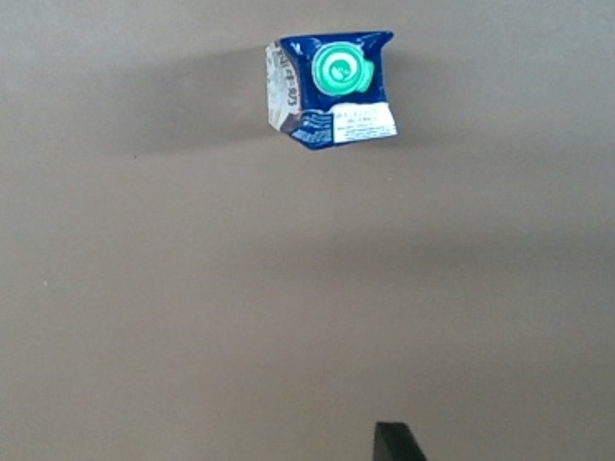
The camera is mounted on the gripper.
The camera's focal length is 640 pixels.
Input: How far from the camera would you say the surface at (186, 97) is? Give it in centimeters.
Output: The surface at (186, 97) sits about 58.2 cm away.
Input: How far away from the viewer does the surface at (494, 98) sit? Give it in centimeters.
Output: It's about 61.8 cm away.
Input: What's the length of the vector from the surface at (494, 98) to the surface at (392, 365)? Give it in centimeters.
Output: ~28.0 cm
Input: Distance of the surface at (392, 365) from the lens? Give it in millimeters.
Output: 674 mm or so.
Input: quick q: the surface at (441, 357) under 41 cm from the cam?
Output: Nope
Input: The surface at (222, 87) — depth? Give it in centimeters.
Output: Somewhere near 58.4 cm.
